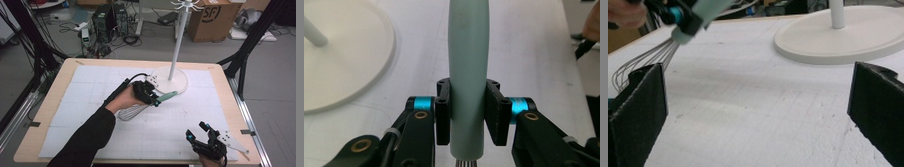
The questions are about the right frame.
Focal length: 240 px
depth of the point at column 633, row 39 ... 202.1 cm
depth of the point at column 687, row 38 ... 24.0 cm
depth of the point at column 788, row 101 ... 27.5 cm
depth of the point at column 874, row 129 ... 9.0 cm
